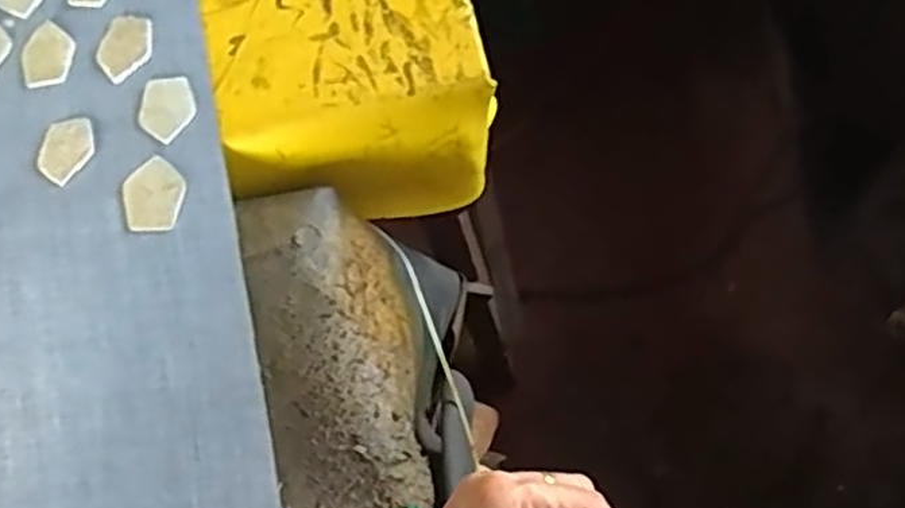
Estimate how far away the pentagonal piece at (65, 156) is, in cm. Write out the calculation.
Opposite edges: (65, 120), (65, 186)
True size ≈ 4.6 cm
Apparent size = 186 - 120 = 66 px
Focal length ≈ 800 px
Depth = focal length × true size / apparent size = 800 × 4.6 / 66 = 55.8 cm
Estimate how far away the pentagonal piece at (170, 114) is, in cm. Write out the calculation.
Opposite edges: (166, 77), (166, 145)
True size ≈ 4.7 cm
Apparent size = 145 - 77 = 68 px
Depth = focal length × true size / apparent size = 800 × 4.7 / 68 = 55.3 cm
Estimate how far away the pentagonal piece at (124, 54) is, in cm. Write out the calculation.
Opposite edges: (120, 16), (120, 84)
True size ≈ 5.0 cm
Apparent size = 84 - 16 = 68 px
Depth = focal length × true size / apparent size = 800 × 5.0 / 68 = 58.8 cm
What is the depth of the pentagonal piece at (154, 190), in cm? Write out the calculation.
Opposite edges: (154, 155), (154, 233)
True size ≈ 5.2 cm
Apparent size = 233 - 155 = 78 px
Depth = focal length × true size / apparent size = 800 × 5.2 / 78 = 53.3 cm
